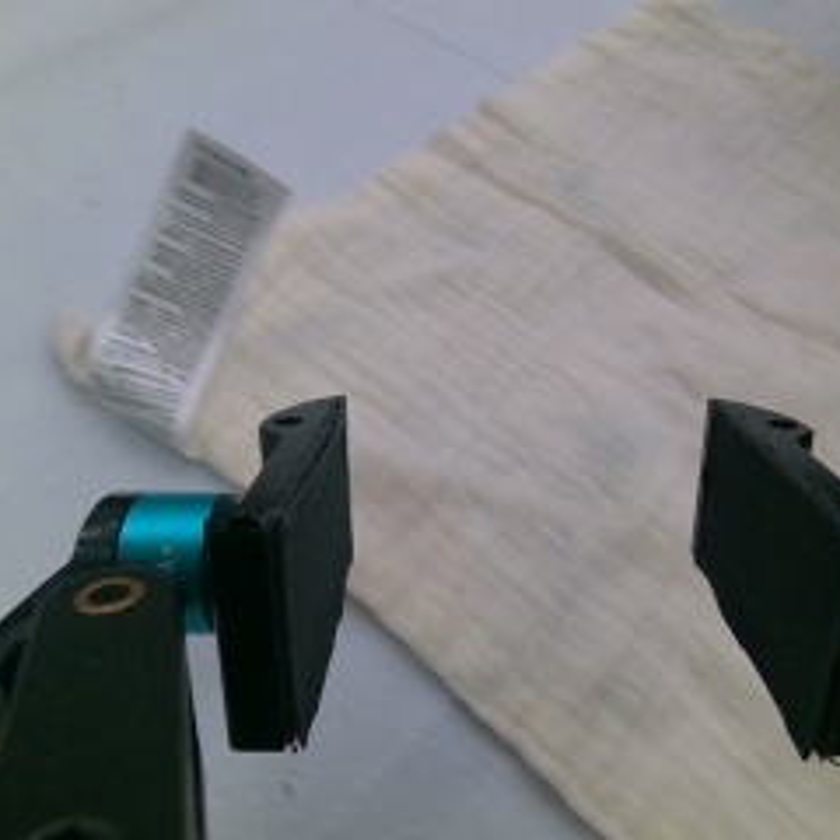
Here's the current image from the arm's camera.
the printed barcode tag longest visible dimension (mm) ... 74
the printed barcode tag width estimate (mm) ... 27
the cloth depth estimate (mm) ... 263
